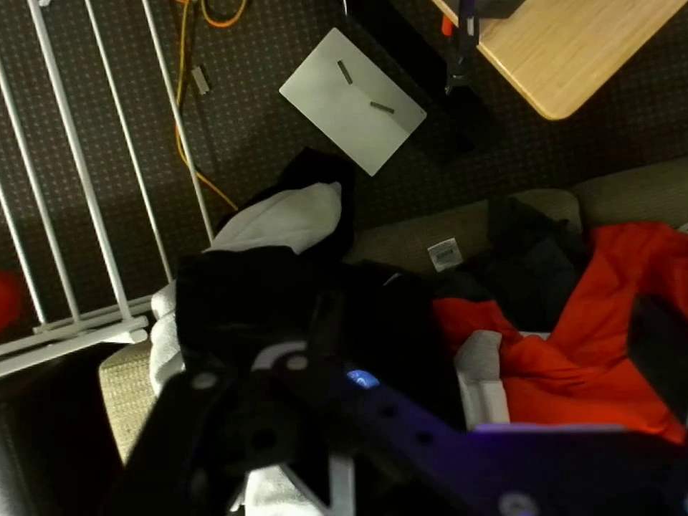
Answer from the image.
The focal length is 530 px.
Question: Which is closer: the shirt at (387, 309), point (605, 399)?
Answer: point (605, 399)

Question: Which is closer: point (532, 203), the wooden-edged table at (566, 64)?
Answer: wooden-edged table at (566, 64)

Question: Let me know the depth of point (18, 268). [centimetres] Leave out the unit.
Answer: 139.0

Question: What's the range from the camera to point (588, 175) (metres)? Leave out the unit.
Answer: 1.225

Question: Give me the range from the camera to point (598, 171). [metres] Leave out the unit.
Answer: 1.222

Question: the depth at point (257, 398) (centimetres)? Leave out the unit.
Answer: 11.3

